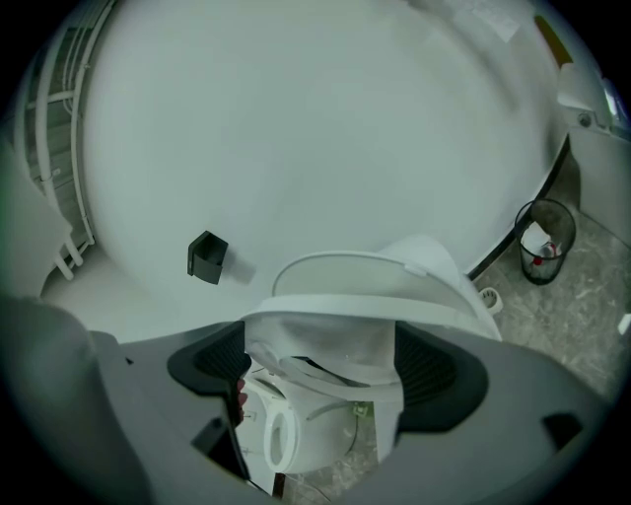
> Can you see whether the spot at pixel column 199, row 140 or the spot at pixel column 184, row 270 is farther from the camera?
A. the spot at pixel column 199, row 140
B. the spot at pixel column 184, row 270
B.
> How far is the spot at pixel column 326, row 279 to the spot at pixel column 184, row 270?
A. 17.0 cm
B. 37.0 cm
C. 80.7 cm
C.
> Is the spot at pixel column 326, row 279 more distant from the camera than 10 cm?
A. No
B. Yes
B.
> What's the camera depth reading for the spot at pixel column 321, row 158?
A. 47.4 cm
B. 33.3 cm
B.
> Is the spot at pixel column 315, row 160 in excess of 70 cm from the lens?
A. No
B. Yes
A.
